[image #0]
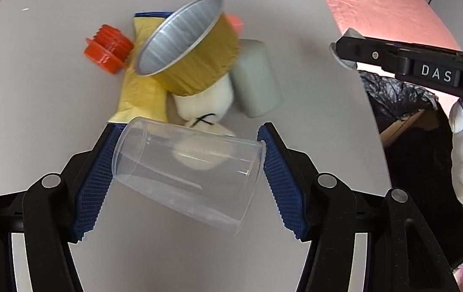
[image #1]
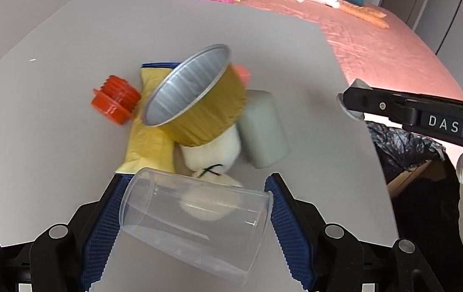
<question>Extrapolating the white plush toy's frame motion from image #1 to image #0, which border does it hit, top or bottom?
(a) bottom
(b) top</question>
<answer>(b) top</answer>
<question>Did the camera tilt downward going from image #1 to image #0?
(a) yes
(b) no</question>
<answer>(a) yes</answer>
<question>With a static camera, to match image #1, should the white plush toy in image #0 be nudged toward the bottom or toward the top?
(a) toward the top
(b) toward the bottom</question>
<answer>(b) toward the bottom</answer>
